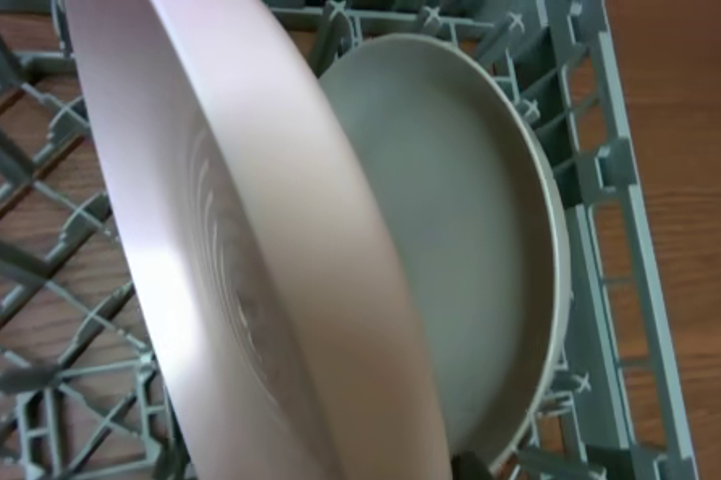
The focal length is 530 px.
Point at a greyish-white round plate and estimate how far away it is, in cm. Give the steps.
Position in the image: (450, 154)
Edge pixels: (403, 36), (535, 405)
Size in the image = √((535 − 403)² + (405 − 36)²) = 392 px
Real size ≈ 13.6 cm
Depth = focal length × real size ÷ size in the image = 530 × 13.6 ÷ 392 = 18.4 cm
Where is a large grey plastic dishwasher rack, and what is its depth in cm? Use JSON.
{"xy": [626, 475], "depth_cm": 33.4}
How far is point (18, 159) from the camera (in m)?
0.25
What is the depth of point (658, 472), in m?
0.31
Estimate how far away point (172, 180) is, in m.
0.17
